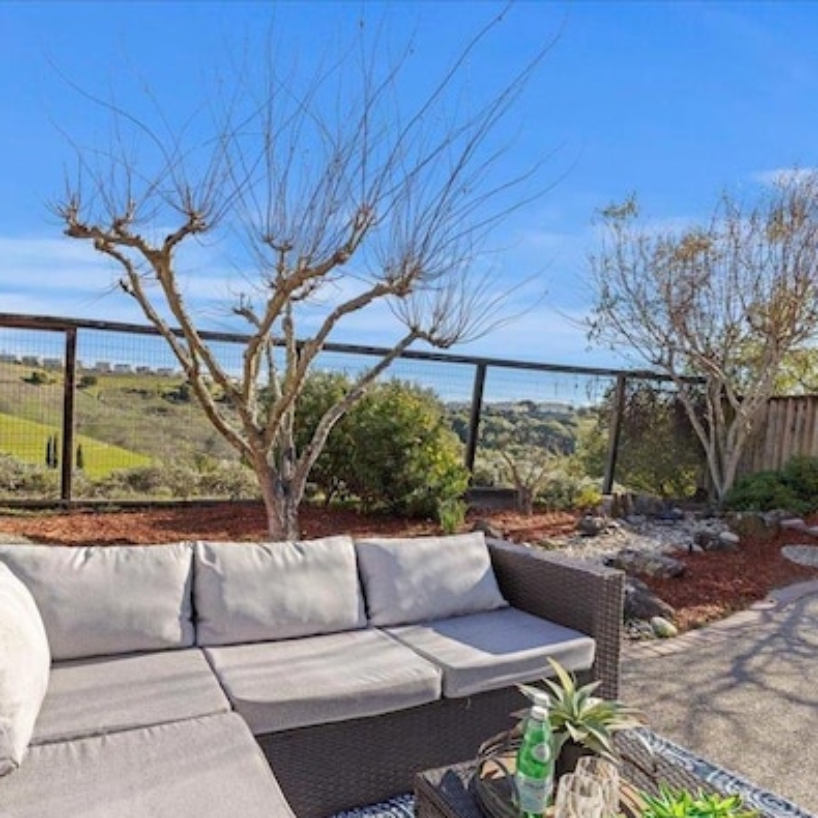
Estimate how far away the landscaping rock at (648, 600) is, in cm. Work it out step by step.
Edge pixels: (623, 610), (674, 611)
Actual size ≈ 31.4 cm
Size in the image = √((674 − 623)² + (611 − 610)²) = 51 px
Focal length ≈ 630 px
Distance = focal length × actual size ÷ size in the image = 630 × 31.4 ÷ 51 = 387.9 cm
